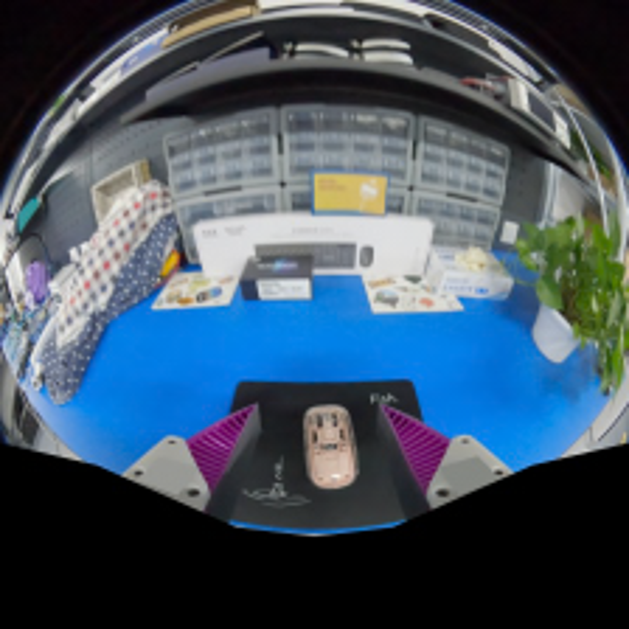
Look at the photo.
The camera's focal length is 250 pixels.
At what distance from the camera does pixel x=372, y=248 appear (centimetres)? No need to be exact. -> 51
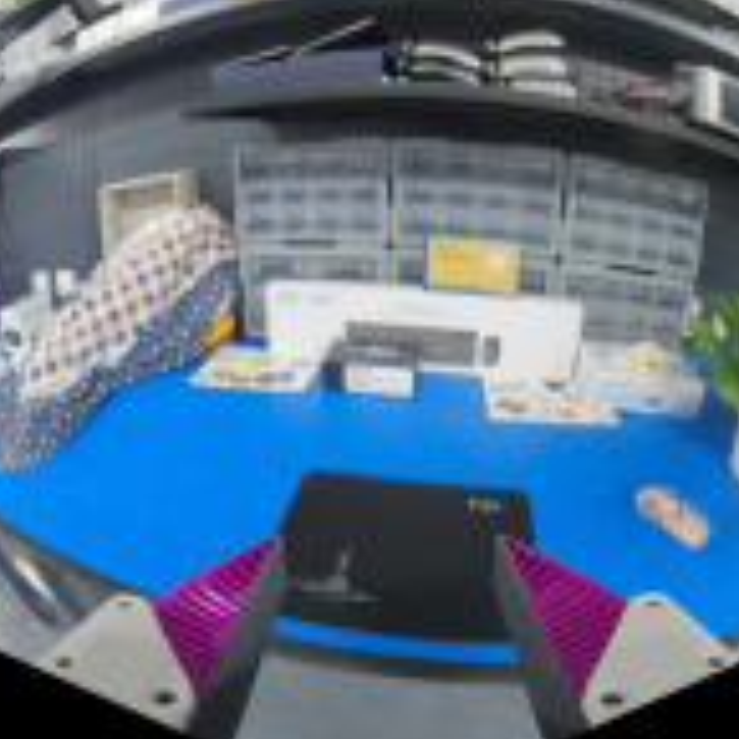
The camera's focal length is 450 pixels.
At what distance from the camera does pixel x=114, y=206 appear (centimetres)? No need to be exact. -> 94
